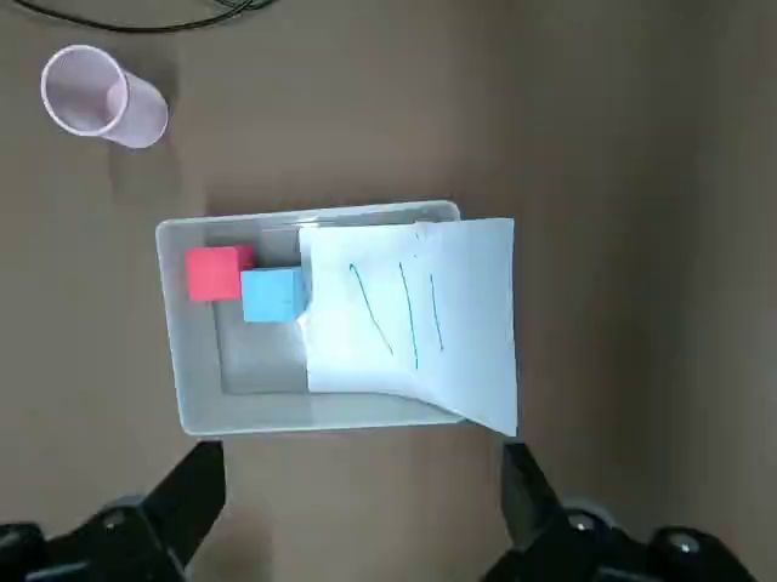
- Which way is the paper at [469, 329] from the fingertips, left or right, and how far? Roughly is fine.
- right 3 inches
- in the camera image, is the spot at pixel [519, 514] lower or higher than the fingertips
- lower
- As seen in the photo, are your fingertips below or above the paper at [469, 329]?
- below
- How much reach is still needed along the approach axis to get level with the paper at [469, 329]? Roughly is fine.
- roughly 13 inches
